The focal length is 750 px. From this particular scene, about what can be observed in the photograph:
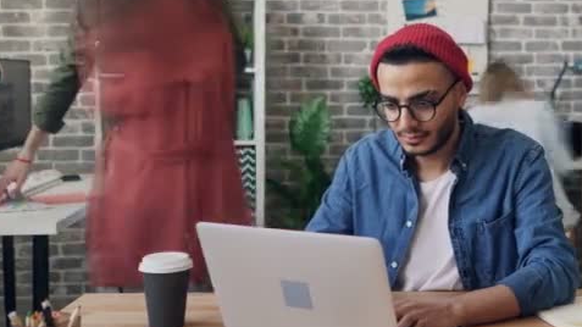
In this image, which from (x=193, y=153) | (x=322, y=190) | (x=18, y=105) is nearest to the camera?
(x=193, y=153)

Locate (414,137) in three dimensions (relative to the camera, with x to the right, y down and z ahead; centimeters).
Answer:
(27, -6, 162)

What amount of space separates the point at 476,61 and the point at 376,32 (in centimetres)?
61

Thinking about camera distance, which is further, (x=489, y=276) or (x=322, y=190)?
(x=322, y=190)

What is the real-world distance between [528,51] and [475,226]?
2984mm

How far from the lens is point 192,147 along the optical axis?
2216mm

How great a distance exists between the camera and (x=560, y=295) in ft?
4.57

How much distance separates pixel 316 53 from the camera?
425 cm

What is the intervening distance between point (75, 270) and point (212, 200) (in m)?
2.21

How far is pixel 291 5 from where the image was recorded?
13.8 ft

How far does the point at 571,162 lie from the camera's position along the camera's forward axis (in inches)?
153

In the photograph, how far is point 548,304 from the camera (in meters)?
1.38

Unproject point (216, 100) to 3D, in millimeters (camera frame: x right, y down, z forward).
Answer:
(-221, -187, 2231)

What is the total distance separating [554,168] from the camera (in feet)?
12.0

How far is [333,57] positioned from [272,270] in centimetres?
322

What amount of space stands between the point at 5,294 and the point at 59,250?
1474 millimetres

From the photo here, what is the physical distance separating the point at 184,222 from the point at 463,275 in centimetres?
95

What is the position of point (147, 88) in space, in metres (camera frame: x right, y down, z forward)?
(-0.41, -0.21, 2.14)

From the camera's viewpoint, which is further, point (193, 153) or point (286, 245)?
point (193, 153)

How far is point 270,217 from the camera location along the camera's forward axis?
4258mm

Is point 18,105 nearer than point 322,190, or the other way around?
point 18,105

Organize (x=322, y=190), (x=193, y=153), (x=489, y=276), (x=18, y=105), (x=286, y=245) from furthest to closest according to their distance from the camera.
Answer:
(x=322, y=190), (x=18, y=105), (x=193, y=153), (x=489, y=276), (x=286, y=245)

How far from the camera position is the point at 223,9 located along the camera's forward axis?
2263 mm
